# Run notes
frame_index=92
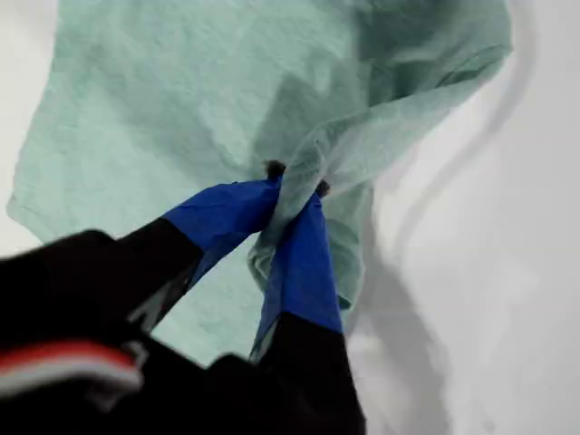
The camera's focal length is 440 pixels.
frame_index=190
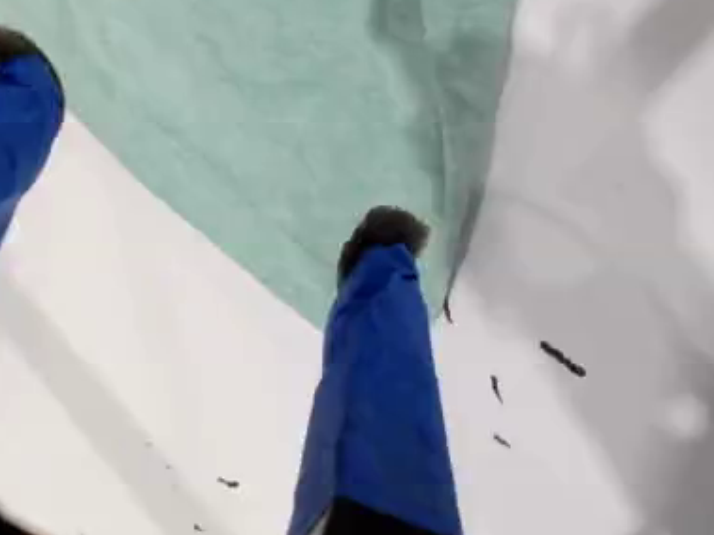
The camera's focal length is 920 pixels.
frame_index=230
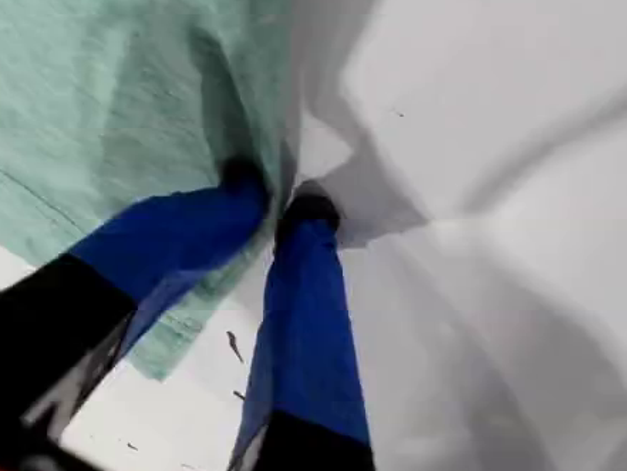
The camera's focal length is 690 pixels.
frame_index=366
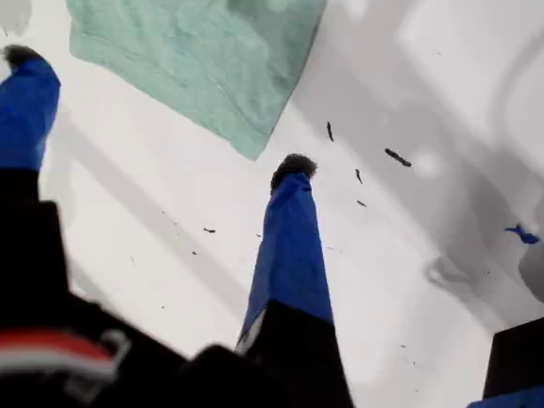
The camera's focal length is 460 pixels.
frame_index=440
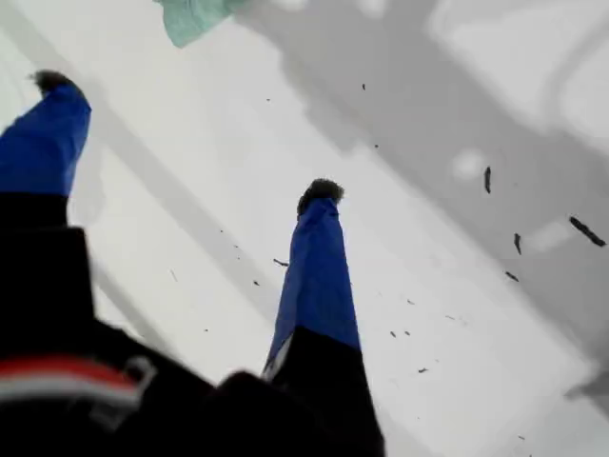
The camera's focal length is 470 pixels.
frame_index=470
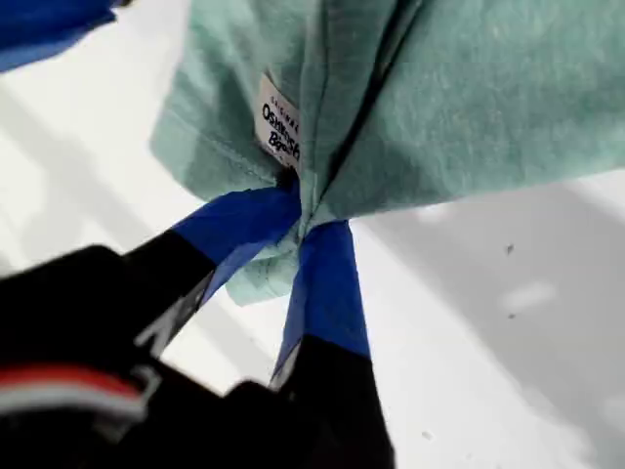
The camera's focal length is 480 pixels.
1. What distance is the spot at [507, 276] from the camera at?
16.2 cm
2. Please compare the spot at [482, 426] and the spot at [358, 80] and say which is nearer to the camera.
the spot at [358, 80]
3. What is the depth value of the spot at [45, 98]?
23.3 cm
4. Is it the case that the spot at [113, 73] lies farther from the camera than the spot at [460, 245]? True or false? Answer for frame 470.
true
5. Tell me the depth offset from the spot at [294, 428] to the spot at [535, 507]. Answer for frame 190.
-5.3 cm
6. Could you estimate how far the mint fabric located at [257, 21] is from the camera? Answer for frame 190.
30.6 cm
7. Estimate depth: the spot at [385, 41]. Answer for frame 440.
18.7 cm
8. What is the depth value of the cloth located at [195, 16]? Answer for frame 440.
23.6 cm
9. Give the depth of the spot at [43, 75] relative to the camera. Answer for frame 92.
29.7 cm
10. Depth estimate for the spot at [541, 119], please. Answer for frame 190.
26.3 cm
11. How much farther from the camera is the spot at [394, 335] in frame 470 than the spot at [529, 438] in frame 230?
4.5 cm
